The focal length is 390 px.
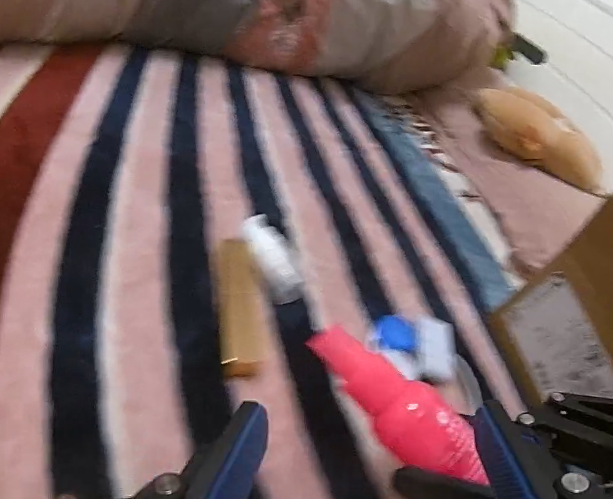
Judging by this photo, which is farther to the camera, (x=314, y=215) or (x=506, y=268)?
(x=506, y=268)

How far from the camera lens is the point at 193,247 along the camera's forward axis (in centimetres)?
24.8

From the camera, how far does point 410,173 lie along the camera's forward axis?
481 millimetres

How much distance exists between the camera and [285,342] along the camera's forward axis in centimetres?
22.7

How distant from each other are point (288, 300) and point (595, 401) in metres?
0.195

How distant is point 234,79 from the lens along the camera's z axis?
1.536 feet

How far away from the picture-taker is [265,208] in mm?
306

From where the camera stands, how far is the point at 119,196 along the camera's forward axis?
25.1 cm

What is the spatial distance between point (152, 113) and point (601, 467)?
43.4cm

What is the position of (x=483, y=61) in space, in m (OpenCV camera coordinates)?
(0.300, -0.356, 0.590)

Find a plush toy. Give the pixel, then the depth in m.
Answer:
[535, 134], 0.492 m

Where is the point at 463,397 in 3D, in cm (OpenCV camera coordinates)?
(11.4, 10.8, 25.1)

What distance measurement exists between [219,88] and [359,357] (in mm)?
390

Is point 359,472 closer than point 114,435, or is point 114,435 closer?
point 114,435

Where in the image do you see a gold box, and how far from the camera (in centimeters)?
(240, 313), 21.1 centimeters

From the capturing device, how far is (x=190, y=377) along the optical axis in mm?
185

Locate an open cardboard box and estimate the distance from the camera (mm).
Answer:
(593, 313), 228 mm

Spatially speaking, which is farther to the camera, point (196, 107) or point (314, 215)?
point (196, 107)

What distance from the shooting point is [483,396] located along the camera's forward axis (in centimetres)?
25.9

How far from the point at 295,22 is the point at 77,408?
518mm
